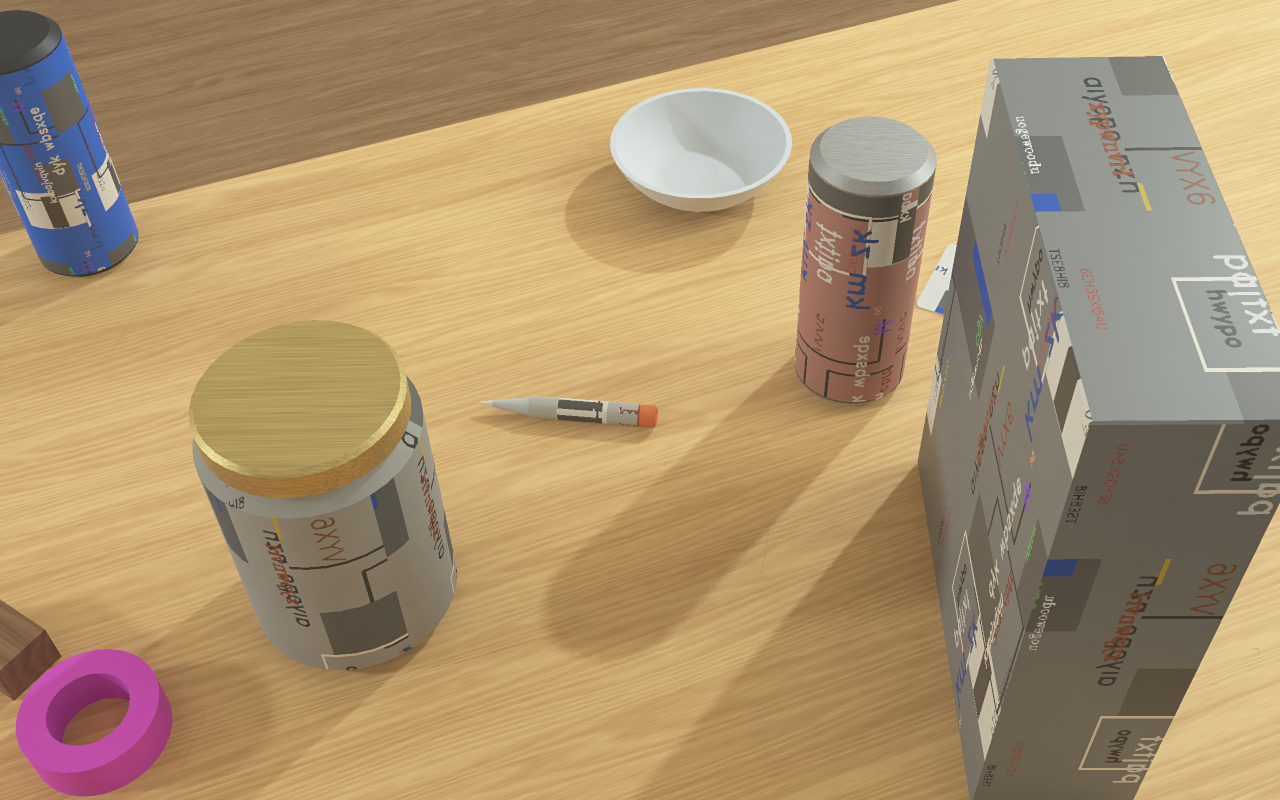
[request] Quick one: pixel (661,64) or pixel (262,513), which is farther out from the camera?
[reply] Looks like pixel (661,64).
[request] Can you measure the pen at (580,410) to the can at (57,153) (centimeters)? No need to be exact.
[reply] Somewhere around 29 centimetres.
[request] What's the distance to the bowl at (701,148) from the camera position (centimeters)? No need to be exact.
[reply] I'd say 80 centimetres.
[request] Can you tell if the can at (57,153) is more than 110 centimetres away from the camera?
[reply] no
[request] What's nearer the camera in this picture, pixel (224,233) or the pen at (580,410)?
[reply] The pen at (580,410), it seems.
